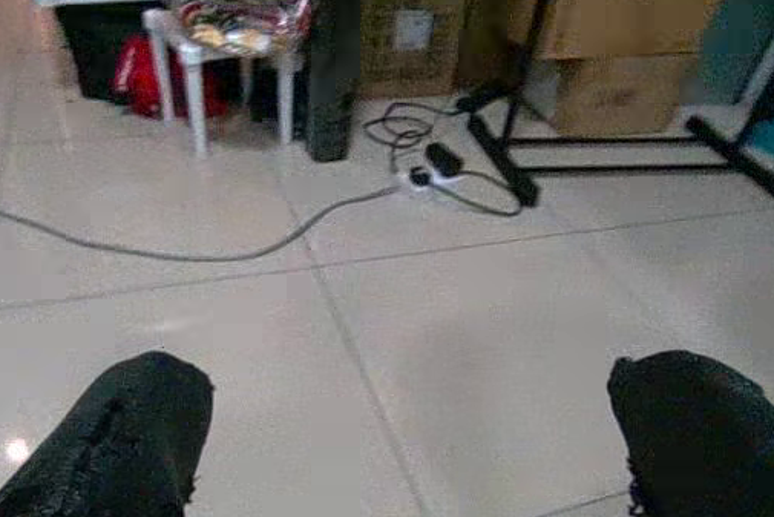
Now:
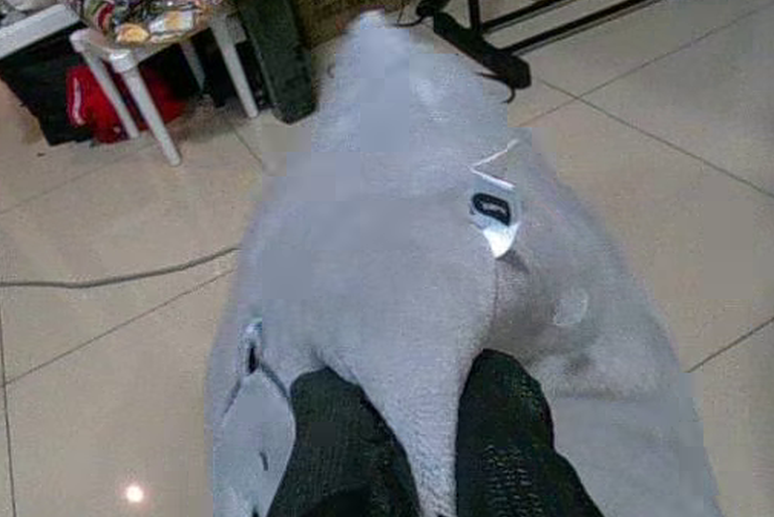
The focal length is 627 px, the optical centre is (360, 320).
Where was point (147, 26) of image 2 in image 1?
[225, 35]
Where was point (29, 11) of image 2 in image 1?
out of view
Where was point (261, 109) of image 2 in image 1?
[295, 139]
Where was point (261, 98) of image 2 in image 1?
[298, 130]
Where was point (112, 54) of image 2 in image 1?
[183, 45]
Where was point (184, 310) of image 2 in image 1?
[174, 300]
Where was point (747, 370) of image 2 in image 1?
hidden
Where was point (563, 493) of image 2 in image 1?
on the gripper
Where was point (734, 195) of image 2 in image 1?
hidden
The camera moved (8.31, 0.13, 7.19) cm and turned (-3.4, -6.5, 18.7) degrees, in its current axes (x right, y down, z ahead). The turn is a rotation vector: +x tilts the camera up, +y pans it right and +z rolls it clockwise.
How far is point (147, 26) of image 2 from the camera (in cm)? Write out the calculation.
Match in image 1: (225, 35)
Lens distortion: small
Without the rotation = (225, 35) rotated by (3.4, 6.5, -18.7) degrees = (205, 45)
Parallax in x = 205 - 147 = 58 px
Pixels from centre = 205 - 360 = -155 px
Depth = (focal length · move right - pixels from centre · move ahead) / parallax = (627 · 8.31 - (-155) · 7.19) / 58 = (5210.37 - (-1114.45)) / 58 = 6324.82 / 58 = 109.0 cm
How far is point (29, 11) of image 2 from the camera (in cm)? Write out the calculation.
Match in image 1: out of view, so can't triangulate
Estimated depth ≈ 134.1 cm
